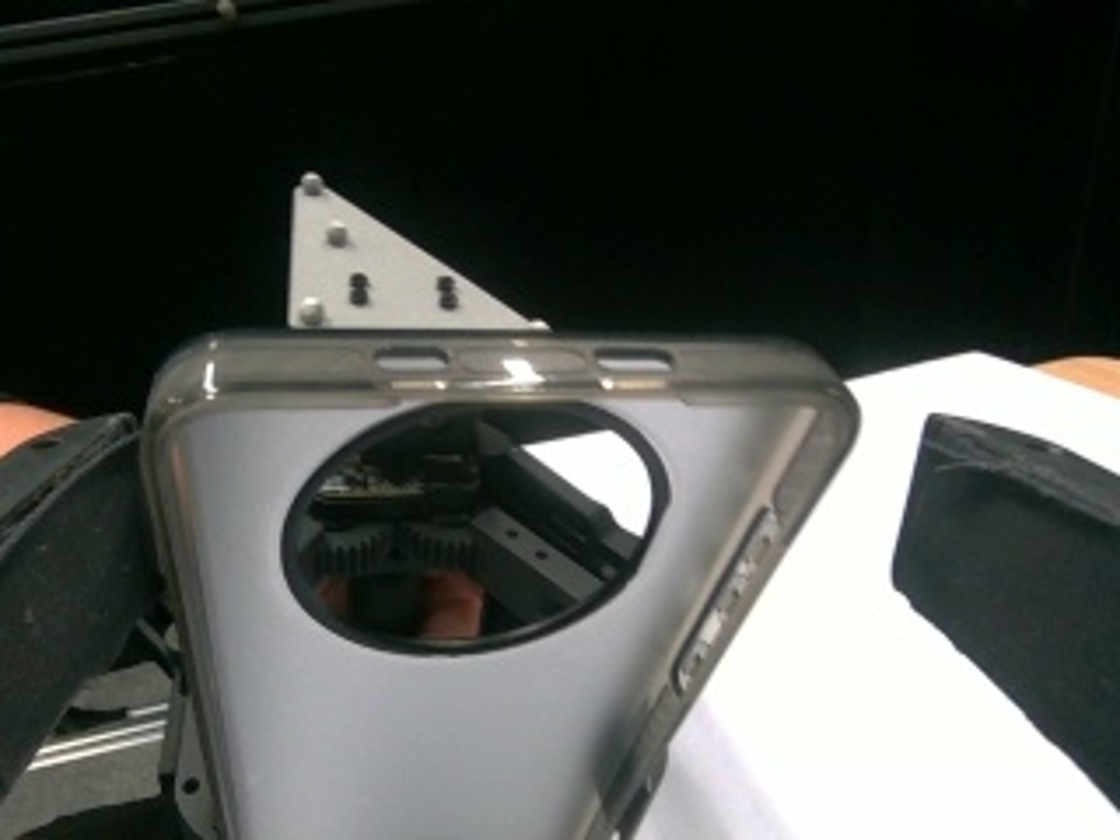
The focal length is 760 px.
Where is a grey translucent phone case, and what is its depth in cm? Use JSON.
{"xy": [355, 701], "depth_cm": 12.3}
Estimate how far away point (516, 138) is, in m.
1.094
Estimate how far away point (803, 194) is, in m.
1.243
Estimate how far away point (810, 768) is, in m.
0.248
